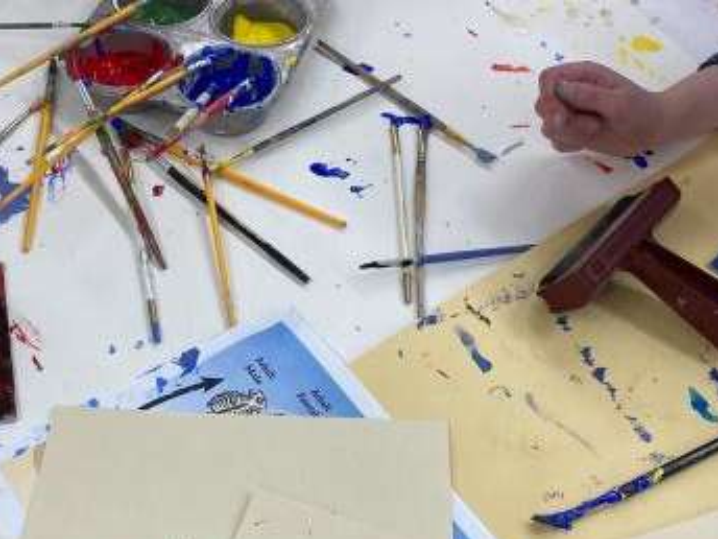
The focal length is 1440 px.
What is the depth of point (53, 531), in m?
0.808
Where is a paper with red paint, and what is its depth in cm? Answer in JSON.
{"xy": [180, 531], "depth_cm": 80.8}
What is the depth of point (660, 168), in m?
0.971
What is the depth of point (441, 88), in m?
0.997
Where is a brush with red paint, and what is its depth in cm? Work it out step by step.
Location: (201, 115)
Edge pixels: (149, 155), (251, 80)
Span in the image = sqrt((251 - 149)**2 + (155 - 80)**2) = 127 px
Real span ~ 8.4 cm
Distance from the camera = focal length * real span / span in the image = 1440 * 8.4 / 127 = 95.2 cm
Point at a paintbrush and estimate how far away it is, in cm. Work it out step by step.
Location: (124, 180)
Edge pixels: (78, 80), (163, 268)
Span in the image = sqrt((163 - 78)**2 + (268 - 80)**2) = 206 px
Real span ~ 13.3 cm
Distance from the camera = focal length * real span / span in the image = 1440 * 13.3 / 206 = 93.0 cm
